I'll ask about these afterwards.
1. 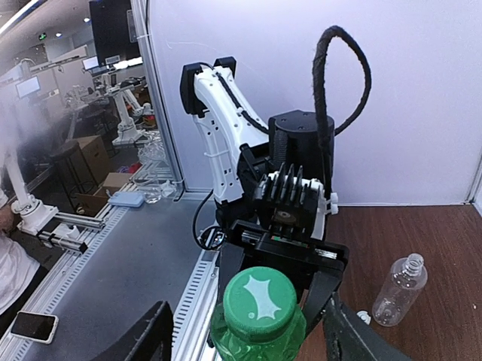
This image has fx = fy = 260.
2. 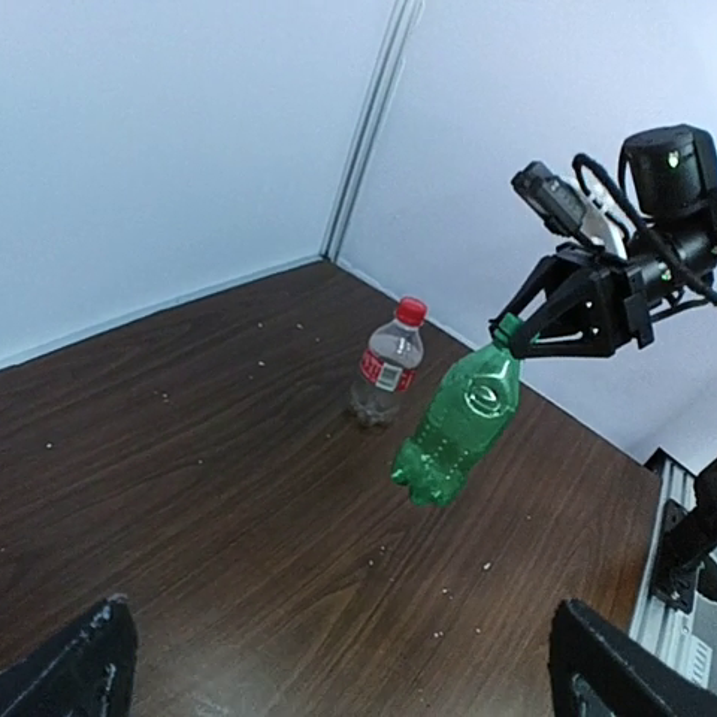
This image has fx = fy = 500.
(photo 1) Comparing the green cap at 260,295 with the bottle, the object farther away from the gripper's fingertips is the bottle.
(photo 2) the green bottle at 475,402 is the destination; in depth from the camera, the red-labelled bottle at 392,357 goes closer
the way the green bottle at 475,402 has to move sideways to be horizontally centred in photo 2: left.
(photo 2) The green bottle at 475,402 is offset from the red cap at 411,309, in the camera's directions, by 1.0 inches to the right, 3.4 inches down and 5.9 inches back.
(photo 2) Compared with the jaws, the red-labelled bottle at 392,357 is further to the right in the image.
